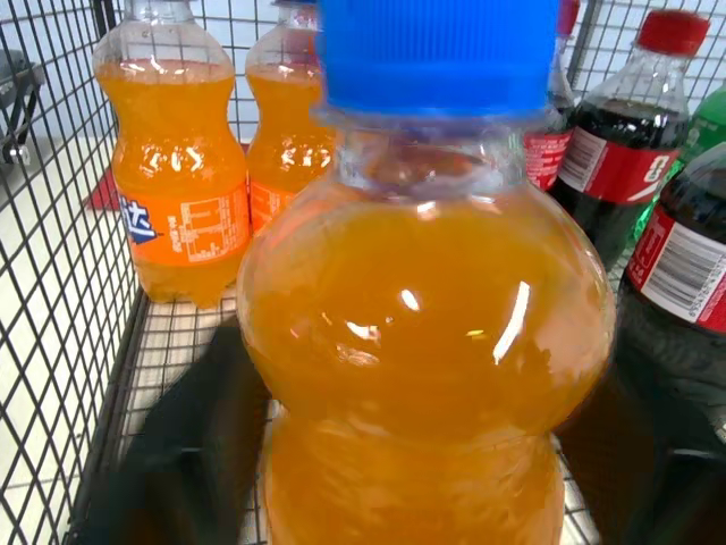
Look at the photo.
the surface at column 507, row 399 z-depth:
6.2 cm
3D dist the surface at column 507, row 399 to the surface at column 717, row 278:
14.6 cm
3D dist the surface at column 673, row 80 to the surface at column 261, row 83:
21.1 cm
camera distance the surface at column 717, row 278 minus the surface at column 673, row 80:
-7.2 cm
